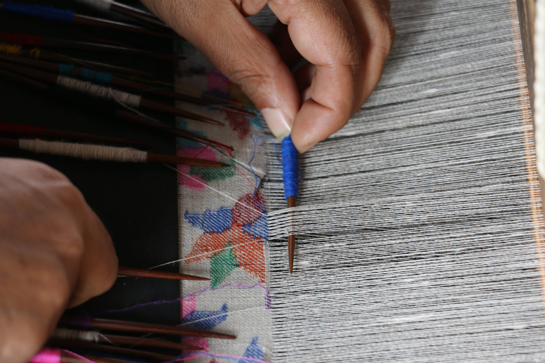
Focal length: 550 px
1. What depth does the camera see the wooden kani needle located at (142, 327) at?
A) 6in
B) 10in
B
